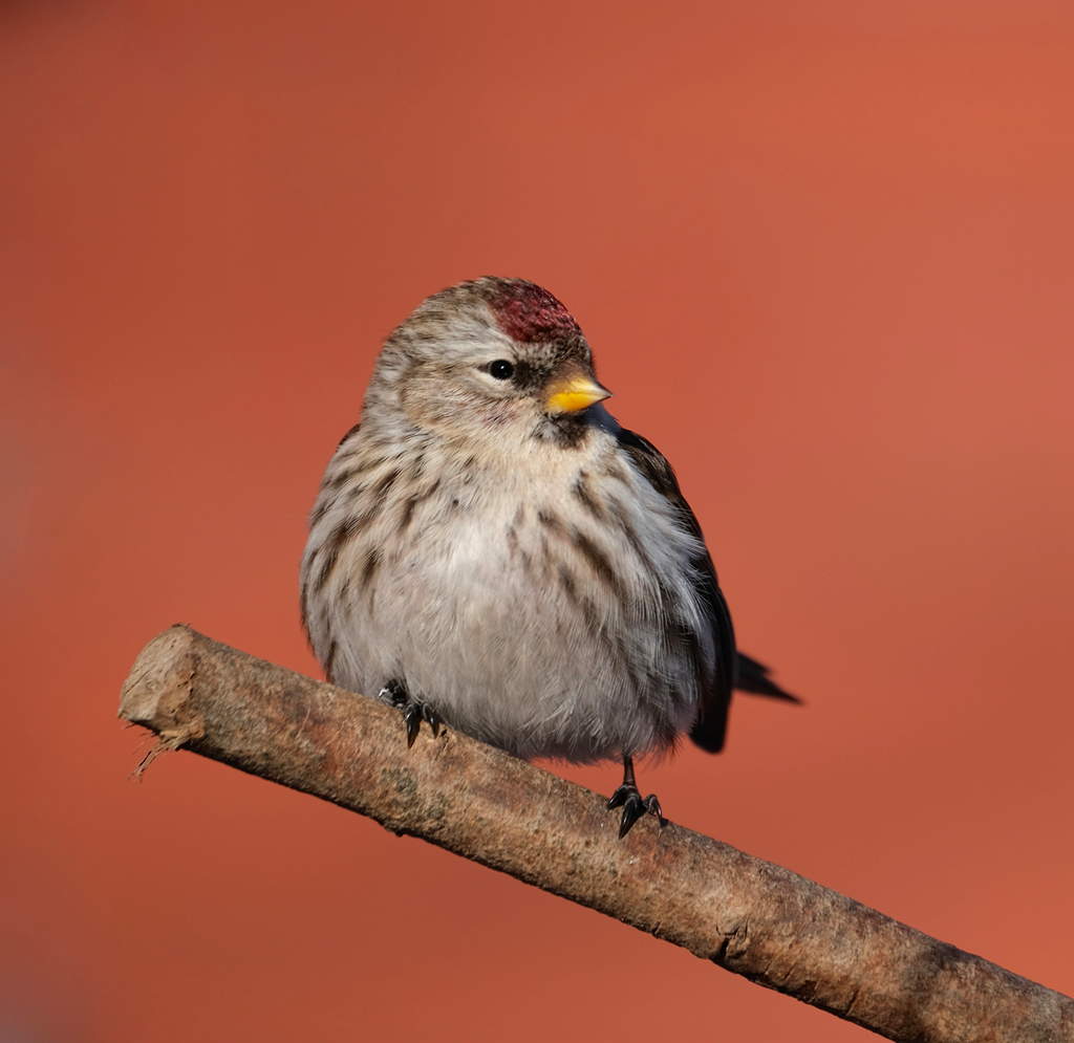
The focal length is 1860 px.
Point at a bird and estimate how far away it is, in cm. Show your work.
Position in the image: (519, 550)
Edge pixels: (390, 335), (661, 821)
Size in the image = sqrt((661 - 390)^2 + (821 - 335)^2) = 556 px
Physical size ≈ 7.0 cm
Depth = focal length * physical size / size in the image = 1860 * 7.0 / 556 = 23.4 cm
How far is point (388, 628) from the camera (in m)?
0.23
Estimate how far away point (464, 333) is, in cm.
24.0
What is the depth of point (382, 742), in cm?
19.7
